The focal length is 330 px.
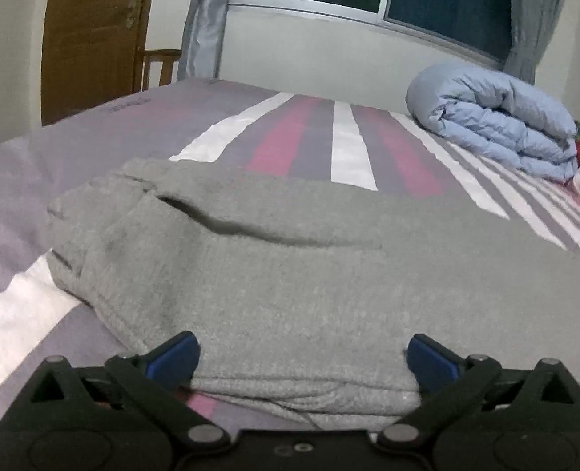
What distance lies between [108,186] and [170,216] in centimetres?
5.7

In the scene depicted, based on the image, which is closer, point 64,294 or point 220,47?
point 64,294

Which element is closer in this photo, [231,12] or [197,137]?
[197,137]

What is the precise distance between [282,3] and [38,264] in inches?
70.09

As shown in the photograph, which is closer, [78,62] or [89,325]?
[89,325]

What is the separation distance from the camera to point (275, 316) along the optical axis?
166 millimetres

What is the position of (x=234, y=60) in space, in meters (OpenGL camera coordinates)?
(-0.302, 0.934, -1.576)

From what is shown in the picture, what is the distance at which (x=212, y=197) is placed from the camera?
0.738ft

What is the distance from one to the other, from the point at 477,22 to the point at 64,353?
2.151m

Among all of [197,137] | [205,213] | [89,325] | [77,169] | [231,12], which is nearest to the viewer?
[89,325]

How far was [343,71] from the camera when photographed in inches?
62.23

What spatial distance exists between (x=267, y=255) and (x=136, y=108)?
0.589m

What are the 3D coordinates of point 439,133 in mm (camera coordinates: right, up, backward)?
(410, 292, -828)

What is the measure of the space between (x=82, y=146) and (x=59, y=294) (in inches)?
12.60

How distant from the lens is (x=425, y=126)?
885 millimetres

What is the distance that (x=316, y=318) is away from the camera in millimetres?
168

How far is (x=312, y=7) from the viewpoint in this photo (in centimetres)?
144.8

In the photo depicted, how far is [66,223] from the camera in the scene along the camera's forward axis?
0.530 feet

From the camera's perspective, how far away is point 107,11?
4.467ft

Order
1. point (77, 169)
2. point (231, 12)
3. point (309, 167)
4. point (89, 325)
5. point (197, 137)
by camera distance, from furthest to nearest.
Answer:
point (231, 12)
point (197, 137)
point (309, 167)
point (77, 169)
point (89, 325)

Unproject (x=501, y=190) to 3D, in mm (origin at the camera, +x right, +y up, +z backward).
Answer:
(374, 88, -504)

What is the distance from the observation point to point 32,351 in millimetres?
126

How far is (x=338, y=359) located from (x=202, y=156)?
33.6 centimetres
